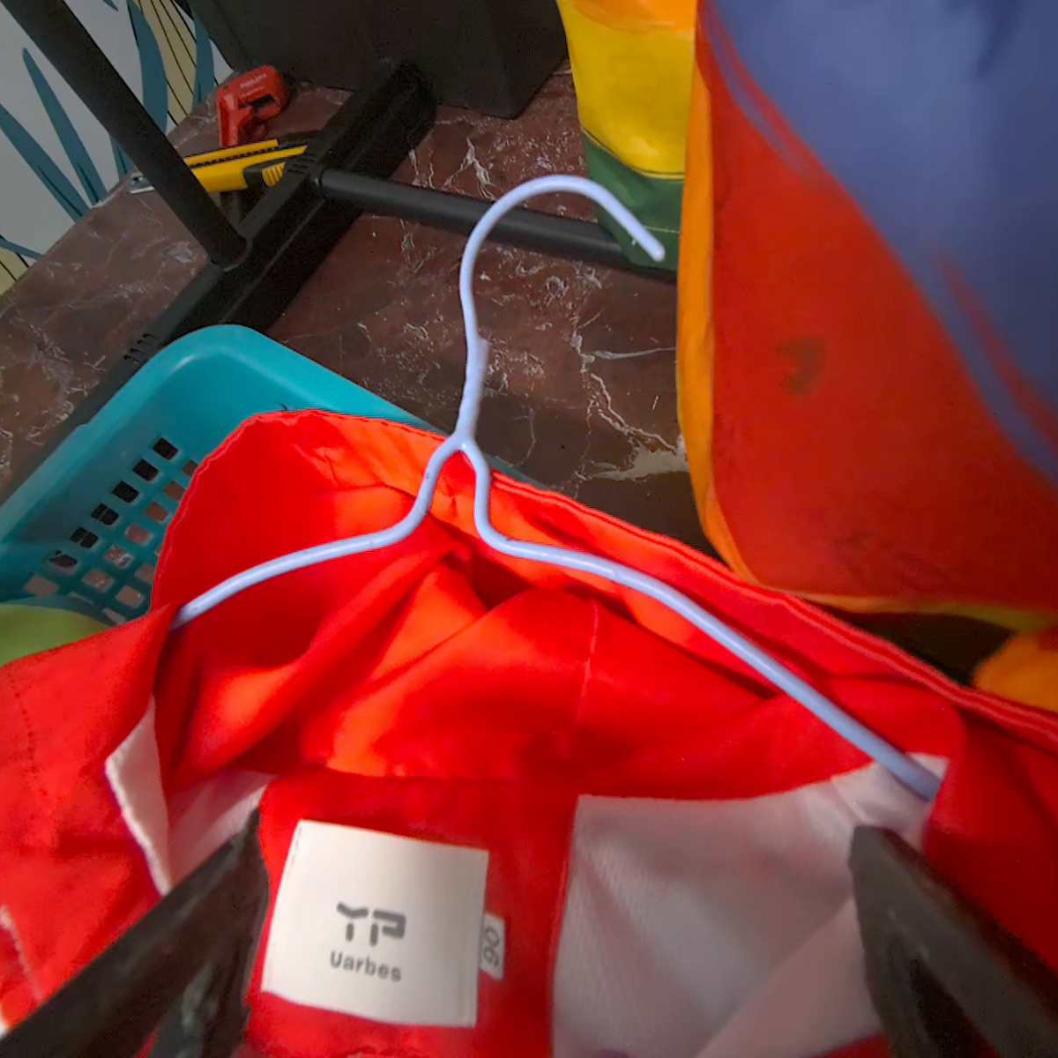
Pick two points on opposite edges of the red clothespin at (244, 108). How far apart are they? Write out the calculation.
True span ≈ 6.2 cm
Edge pixels: (220, 119), (289, 89)
Apparent span = √((289 − 220)² + (119 − 89)²) = 75 px
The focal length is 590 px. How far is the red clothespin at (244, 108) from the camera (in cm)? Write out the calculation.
Distance from the camera = focal length × true span ÷ apparent span = 590 × 6.2 ÷ 75 = 48.8 cm
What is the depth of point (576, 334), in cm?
33.6
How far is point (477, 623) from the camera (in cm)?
14.8
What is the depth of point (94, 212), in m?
0.51
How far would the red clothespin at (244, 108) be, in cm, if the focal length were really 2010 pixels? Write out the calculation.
Distance from the camera = focal length × true span ÷ apparent span = 2010 × 6.2 ÷ 75 = 166.2 cm
